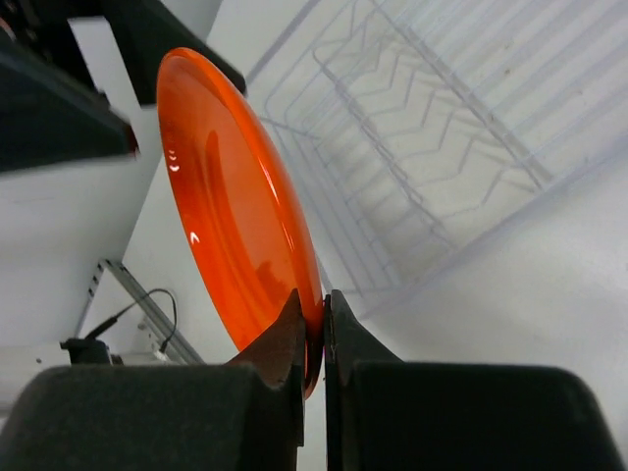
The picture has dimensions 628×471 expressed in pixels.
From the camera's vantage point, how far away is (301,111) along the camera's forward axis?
52.7 centimetres

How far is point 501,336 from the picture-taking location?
0.336m

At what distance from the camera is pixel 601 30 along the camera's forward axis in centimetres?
32.6

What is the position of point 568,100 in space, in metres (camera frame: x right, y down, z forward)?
(0.218, -0.120, 0.333)

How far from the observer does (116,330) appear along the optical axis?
2.338ft

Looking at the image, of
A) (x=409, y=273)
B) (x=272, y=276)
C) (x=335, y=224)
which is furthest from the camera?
(x=335, y=224)

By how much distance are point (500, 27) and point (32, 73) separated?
402mm

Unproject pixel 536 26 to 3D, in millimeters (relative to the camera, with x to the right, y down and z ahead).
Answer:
(204, -199, 359)

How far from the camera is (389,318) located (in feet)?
1.322

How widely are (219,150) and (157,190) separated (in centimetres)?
61.3

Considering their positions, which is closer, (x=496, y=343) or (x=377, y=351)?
(x=377, y=351)

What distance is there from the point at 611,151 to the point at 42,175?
84.5cm

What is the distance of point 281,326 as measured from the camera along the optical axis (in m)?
0.105

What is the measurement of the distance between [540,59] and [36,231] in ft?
2.799

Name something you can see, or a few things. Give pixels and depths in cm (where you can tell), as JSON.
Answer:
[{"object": "plate", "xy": [236, 206], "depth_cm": 18.2}, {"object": "wire rack", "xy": [442, 147]}]

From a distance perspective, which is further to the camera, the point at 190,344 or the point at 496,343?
the point at 190,344

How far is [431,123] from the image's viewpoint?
408 mm

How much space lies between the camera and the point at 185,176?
20.2 centimetres
